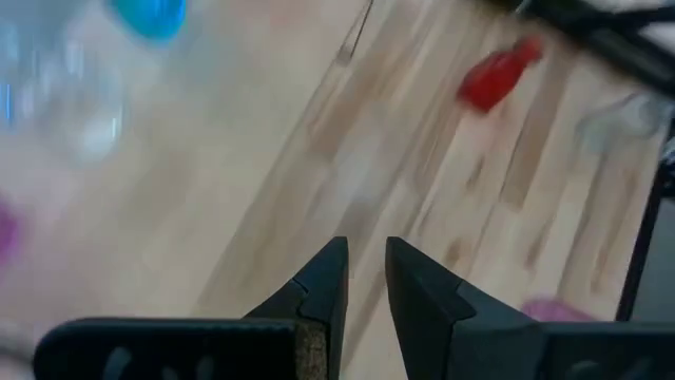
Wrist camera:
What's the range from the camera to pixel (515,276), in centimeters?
46.0 centimeters

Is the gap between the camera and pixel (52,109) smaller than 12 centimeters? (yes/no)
No

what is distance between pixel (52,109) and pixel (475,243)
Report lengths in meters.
0.469 meters

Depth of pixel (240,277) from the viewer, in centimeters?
40.0 centimeters

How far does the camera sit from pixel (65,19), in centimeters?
27.4 centimeters

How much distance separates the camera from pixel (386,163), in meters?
0.458 meters

